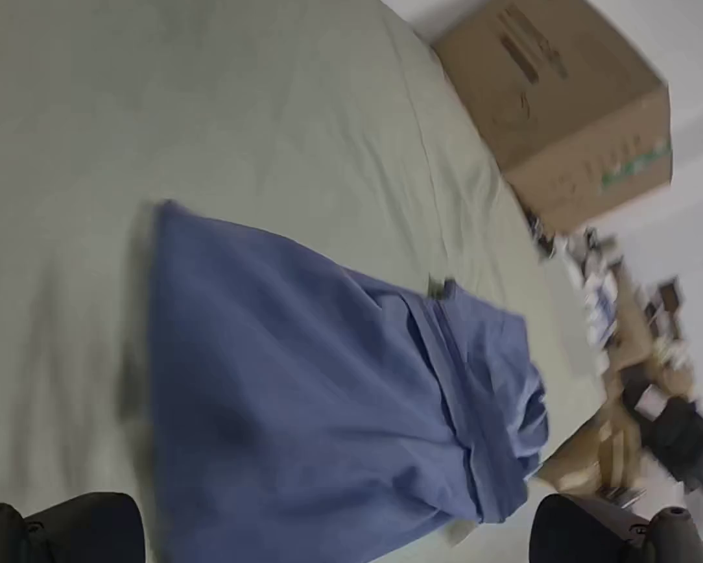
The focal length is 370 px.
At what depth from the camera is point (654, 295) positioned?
2277 millimetres

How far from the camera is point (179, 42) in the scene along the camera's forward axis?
0.228 m

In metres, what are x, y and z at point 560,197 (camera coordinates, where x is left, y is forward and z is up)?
(-0.607, 0.960, 0.259)

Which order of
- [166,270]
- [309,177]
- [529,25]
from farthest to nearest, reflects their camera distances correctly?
[529,25] → [309,177] → [166,270]

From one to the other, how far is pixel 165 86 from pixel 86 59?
0.058 meters

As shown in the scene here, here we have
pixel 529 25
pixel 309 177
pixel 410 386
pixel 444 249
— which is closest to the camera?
pixel 410 386

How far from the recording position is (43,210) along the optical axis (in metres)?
0.125

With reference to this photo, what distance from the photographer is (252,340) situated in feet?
0.564

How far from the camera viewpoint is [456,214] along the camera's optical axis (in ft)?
1.483

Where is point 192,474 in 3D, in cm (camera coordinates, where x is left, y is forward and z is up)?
(6.7, 13.0, -7.9)

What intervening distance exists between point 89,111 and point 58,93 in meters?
0.025

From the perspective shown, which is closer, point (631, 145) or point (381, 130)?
point (381, 130)

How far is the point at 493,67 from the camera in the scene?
910 mm

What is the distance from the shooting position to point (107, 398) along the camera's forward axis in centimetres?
12.0

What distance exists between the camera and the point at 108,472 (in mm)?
108

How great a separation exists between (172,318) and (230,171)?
0.106m

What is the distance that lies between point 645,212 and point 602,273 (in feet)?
5.862

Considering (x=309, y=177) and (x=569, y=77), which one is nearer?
(x=309, y=177)

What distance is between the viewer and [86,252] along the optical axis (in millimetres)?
134

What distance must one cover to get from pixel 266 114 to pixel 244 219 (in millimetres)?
108

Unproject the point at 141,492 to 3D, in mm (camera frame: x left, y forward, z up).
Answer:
(84, 114, -82)

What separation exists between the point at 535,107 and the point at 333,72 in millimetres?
680

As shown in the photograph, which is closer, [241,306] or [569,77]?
[241,306]
